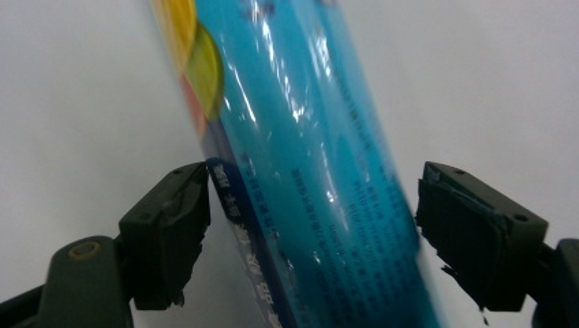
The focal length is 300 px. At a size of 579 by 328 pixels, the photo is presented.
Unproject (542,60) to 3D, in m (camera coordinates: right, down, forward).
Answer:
(0.121, -0.049, 0.140)

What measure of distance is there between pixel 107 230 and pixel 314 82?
0.388ft

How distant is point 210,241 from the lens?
13.9cm

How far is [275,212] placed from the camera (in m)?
0.081

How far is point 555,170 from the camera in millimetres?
144

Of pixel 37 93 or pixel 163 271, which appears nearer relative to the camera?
pixel 163 271

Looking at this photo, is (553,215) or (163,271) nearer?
(163,271)

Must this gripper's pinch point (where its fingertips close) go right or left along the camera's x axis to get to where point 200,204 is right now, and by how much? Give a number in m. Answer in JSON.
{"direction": "left", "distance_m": 0.034}

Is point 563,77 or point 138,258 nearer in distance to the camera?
point 138,258

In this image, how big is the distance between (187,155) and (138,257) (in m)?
0.075

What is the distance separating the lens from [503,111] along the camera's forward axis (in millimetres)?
141

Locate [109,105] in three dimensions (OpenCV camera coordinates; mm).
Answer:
(-81, -26, 133)

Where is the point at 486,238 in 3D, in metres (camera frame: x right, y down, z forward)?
(0.045, 0.017, 0.068)

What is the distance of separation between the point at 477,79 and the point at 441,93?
0.018 m

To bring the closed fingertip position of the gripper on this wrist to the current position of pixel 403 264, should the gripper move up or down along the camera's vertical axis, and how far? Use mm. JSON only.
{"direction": "down", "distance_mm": 22}

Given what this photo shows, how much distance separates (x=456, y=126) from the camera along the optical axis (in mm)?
141

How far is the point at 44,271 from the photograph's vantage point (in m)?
0.136

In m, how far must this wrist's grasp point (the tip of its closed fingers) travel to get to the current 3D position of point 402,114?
0.060

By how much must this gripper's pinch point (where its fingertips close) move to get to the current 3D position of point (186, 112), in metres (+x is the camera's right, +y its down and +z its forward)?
(-0.055, -0.030, 0.022)

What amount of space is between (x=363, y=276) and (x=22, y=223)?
0.152m

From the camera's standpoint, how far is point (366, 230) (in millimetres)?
83

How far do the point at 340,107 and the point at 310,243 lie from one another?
3.8cm

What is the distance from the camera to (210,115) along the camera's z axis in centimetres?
8.3

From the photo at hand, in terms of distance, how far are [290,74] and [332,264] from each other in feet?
0.172

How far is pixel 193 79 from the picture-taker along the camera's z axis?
0.084 metres
